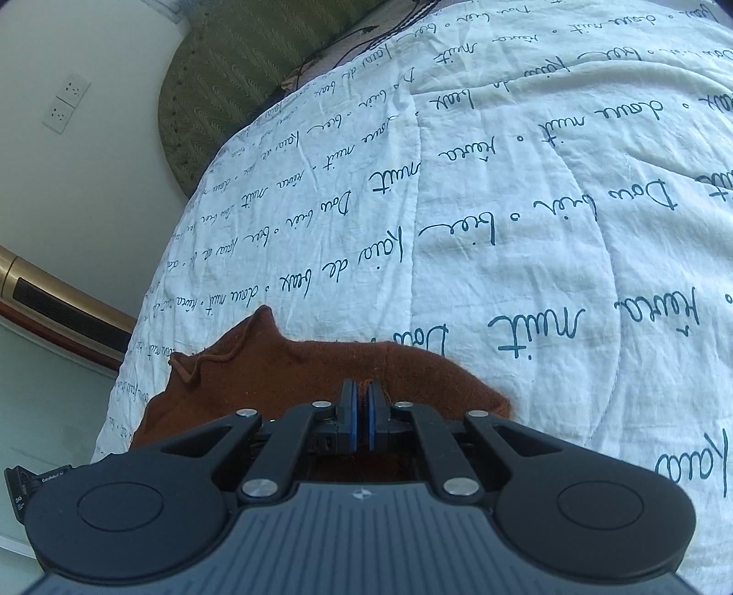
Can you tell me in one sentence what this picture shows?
A dark gripper is held over a piece of brown cloth on a pale sheet printed with handwriting-style words, with a wall and outlets in the background.
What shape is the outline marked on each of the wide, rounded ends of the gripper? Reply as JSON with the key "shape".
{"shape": "oval"}
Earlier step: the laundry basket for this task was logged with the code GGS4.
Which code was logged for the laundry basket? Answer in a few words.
Code GGS4
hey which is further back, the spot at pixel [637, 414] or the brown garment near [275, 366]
The brown garment near [275, 366].
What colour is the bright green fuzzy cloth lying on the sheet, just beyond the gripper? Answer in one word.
Brown
